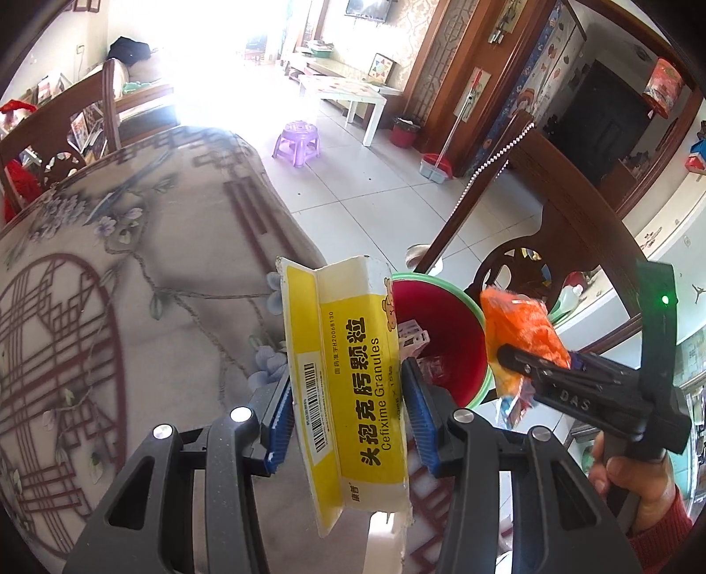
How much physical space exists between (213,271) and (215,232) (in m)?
0.058

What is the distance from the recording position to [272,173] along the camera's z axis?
1.507m

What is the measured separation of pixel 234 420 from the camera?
7.4 centimetres

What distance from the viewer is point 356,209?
4.864ft

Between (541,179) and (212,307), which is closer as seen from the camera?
(212,307)

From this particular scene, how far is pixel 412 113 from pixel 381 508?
2.603m

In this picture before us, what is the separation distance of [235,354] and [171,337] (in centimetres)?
7.0

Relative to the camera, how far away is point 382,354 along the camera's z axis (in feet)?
0.338

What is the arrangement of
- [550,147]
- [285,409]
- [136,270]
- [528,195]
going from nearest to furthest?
[285,409] → [136,270] → [550,147] → [528,195]

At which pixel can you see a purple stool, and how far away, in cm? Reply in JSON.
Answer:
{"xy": [298, 141], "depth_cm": 149.6}

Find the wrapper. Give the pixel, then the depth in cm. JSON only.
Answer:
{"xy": [520, 331], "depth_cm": 17.9}

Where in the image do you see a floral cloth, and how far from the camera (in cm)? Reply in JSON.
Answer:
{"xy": [131, 286], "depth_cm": 23.0}

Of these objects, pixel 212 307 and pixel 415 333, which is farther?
pixel 415 333

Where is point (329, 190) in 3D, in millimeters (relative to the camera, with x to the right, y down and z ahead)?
(-139, -632, 1522)

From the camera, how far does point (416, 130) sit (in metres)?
1.880

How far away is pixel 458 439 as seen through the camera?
7.1 cm

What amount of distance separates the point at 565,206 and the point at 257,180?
48.8 cm

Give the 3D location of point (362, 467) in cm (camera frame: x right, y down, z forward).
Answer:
(0.4, 7.2, 9.9)

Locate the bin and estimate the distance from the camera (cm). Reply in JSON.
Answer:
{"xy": [456, 331], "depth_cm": 45.5}

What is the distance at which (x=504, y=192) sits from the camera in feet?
7.072

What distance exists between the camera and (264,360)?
0.233m

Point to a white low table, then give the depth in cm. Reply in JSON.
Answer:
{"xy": [348, 95], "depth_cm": 149.1}
